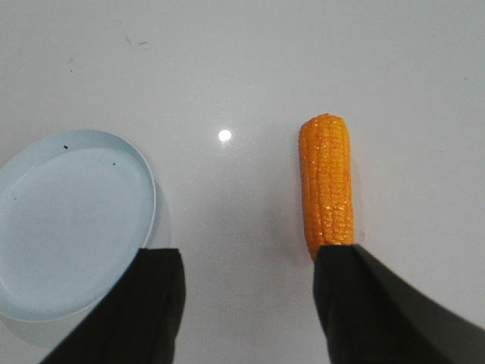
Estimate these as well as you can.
Estimate how far from the lens the plate @ (46, 228) is. (Unit: inches) A rough figure will do. Say it as you would aloud.
Answer: fifteen inches
Find the distance between the corn @ (326, 184) and the camera. (Unit: inches) A rough figure will do. Say it as you would aloud.
Answer: twelve inches
Is the camera more than 20 inches away from the point at (297, 280)? Return a boolean.
Answer: false
Estimate the camera's range to the point at (328, 83). (Unit: inches) A rough figure will do. Say it as you would aloud.
Answer: fifteen inches
Could you check which is nearer to the camera, the point at (399, 336) or the point at (165, 25)?
Answer: the point at (399, 336)
